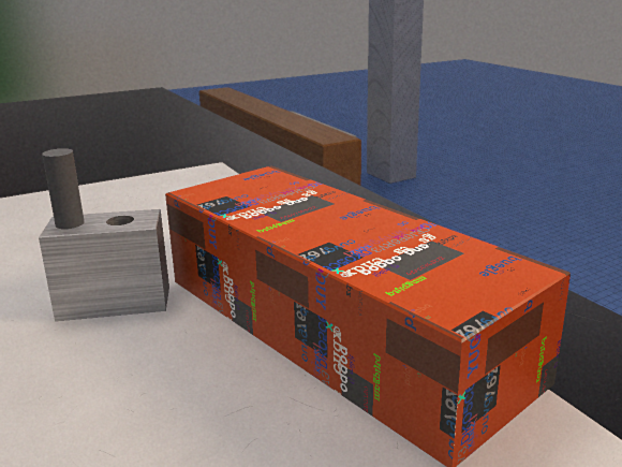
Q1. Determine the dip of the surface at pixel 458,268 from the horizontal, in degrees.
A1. 0

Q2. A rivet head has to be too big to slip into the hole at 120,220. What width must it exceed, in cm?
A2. 1.5

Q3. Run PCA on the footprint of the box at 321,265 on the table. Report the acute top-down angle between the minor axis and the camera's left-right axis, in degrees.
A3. 40

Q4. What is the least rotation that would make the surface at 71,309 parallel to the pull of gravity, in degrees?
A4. 0

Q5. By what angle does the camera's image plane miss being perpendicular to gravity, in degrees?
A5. 66

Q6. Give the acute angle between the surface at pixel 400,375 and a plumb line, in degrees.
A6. 0

